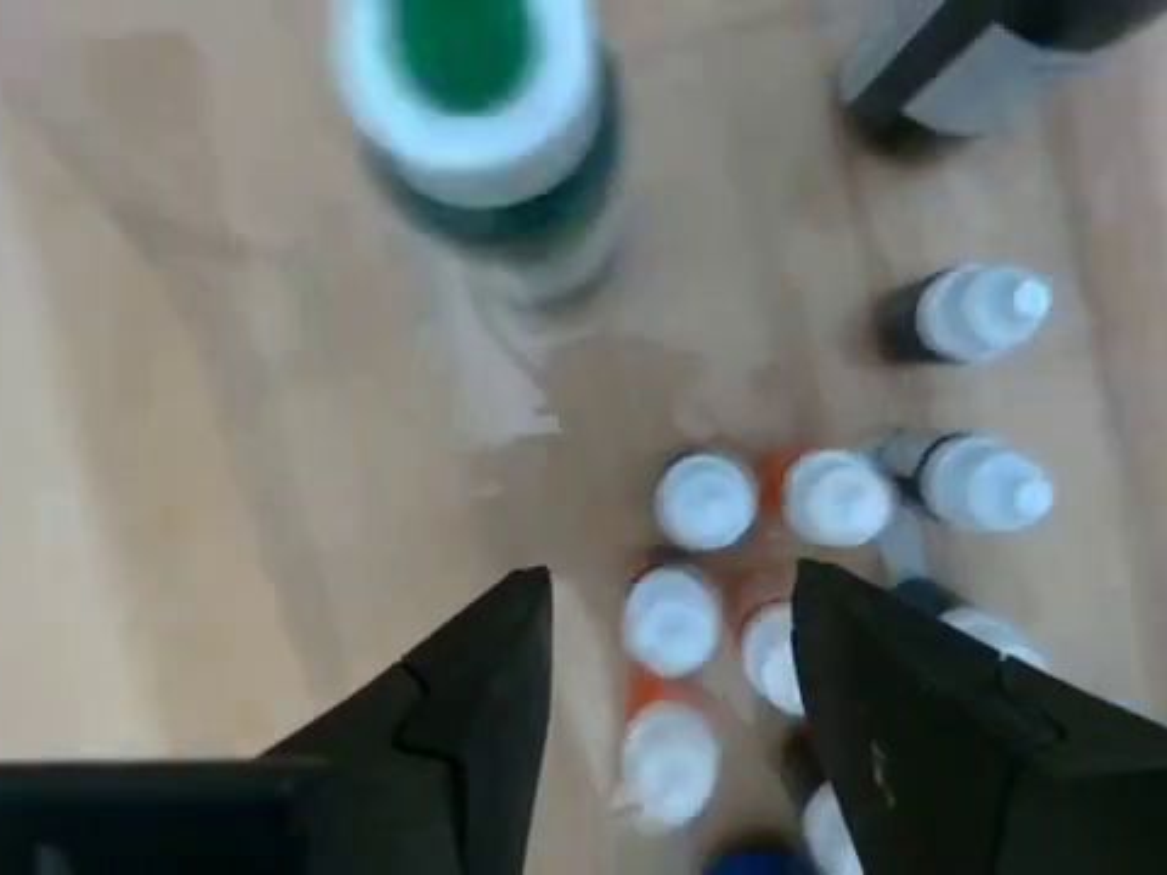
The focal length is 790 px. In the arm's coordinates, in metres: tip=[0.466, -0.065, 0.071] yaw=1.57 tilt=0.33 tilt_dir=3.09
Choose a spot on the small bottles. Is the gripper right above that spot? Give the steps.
Small bottles: at (708, 497)
Where the gripper would land: (630, 518)
Error right in the picture ≈ 0.015 m
Error up in the picture ≈ 0.007 m
Picture right, in the arm's axes = (cos(yaw), sin(yaw)) = (cos(1.57), sin(1.57)) = (0.001, 1.000)
Picture up, in the arm's axes = (-sin(yaw), cos(yaw)) = (-1.000, 0.001)
Move = error right × picture right + error up × picture up = 0.015 × (0.001, 1.000) + 0.007 × (-1.000, 0.001) = (-0.007, 0.015) m
New position = tip + move = (0.466, -0.065) + (-0.007, 0.015) = (0.459, -0.050) m
Length of the move = √((-0.007)² + 0.015²) = 0.017 m
Lined up (within 0.02 m)? 0.017 < 0.02, so yes
